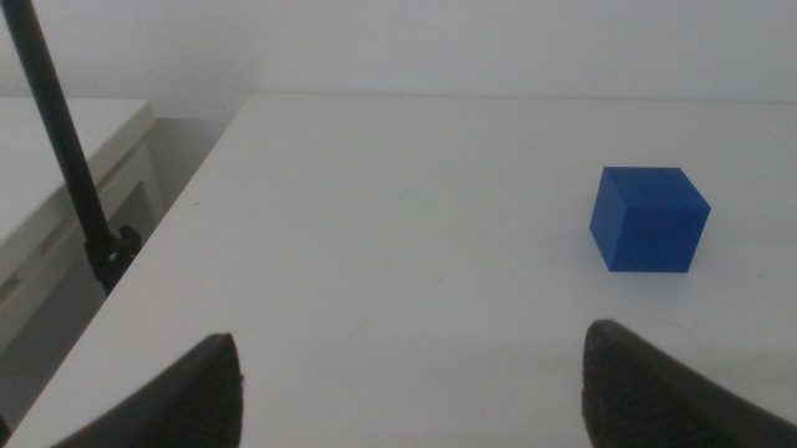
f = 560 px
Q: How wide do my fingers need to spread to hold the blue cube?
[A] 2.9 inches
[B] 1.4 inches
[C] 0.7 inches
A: A
